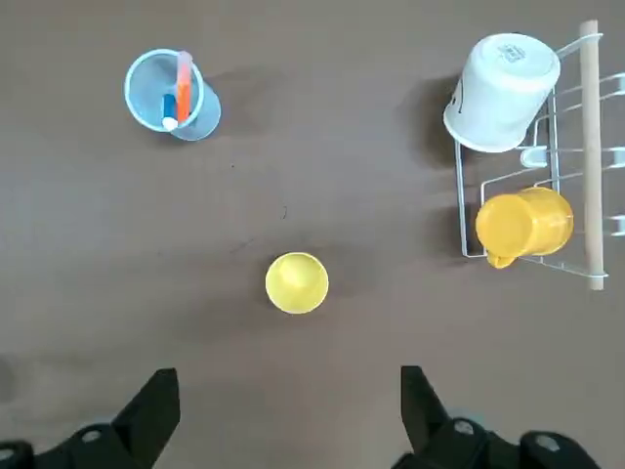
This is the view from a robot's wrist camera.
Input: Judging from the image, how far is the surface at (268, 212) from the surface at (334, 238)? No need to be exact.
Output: about 10 centimetres
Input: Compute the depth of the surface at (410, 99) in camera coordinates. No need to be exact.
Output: about 51 centimetres
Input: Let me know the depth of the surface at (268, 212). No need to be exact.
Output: about 53 centimetres
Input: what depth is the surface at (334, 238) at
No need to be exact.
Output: about 53 centimetres
